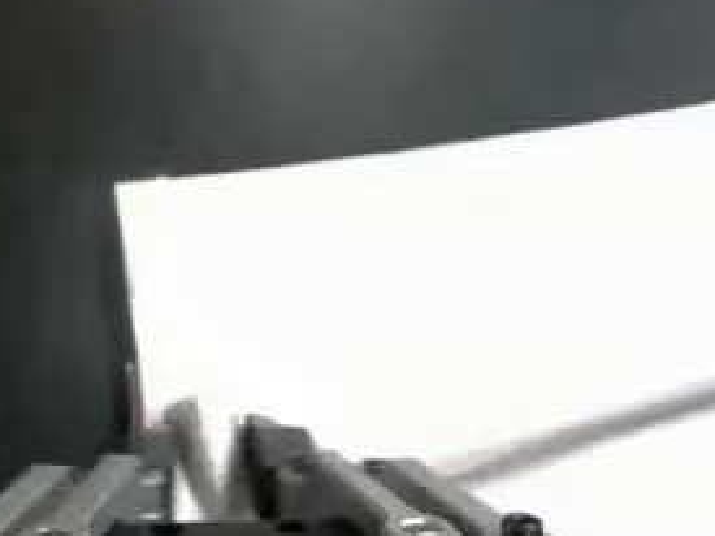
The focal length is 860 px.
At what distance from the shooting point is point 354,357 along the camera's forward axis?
0.910ft

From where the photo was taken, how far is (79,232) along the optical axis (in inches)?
11.41

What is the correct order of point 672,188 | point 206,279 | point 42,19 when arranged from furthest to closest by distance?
point 42,19, point 672,188, point 206,279

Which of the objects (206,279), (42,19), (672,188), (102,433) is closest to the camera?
(102,433)

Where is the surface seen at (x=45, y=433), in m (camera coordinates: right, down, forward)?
(-0.090, 0.048, 0.236)

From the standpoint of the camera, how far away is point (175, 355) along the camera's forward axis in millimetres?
268

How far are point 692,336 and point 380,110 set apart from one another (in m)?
0.137

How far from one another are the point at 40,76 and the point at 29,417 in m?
0.173

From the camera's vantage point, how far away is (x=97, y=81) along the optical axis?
34.8 cm

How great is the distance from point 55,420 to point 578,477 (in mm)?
154

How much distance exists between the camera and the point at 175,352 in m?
0.268

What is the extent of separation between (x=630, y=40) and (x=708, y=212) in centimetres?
10.5

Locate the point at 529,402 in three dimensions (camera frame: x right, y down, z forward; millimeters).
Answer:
(50, 41, 278)

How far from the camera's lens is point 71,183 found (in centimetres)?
30.6

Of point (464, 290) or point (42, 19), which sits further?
point (42, 19)

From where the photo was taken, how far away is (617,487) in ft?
0.882

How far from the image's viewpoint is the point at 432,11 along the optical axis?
0.398 m

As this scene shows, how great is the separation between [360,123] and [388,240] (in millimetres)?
63

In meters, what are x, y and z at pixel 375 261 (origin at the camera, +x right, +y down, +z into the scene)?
(0.005, -0.002, 0.296)

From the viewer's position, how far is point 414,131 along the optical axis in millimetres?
342

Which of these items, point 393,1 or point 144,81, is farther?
point 393,1

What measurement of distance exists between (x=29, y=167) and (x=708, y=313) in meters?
0.240

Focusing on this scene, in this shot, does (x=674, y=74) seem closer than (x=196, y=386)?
No
